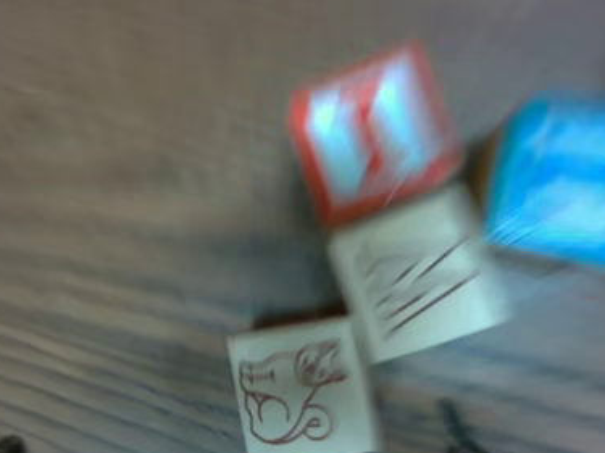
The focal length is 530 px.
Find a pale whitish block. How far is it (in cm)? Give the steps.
Location: (296, 363)
Edge pixels: (239, 404), (368, 382)
Size in pixels = sqrt((368 - 239)**2 + (404 - 382)**2) = 131 px
Actual size ~ 3.0 cm
Depth = focal length * actual size / size in pixels = 530 * 3.0 / 131 = 12.1 cm
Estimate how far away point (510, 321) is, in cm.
13.8
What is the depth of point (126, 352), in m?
0.162
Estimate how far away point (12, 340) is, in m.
0.171
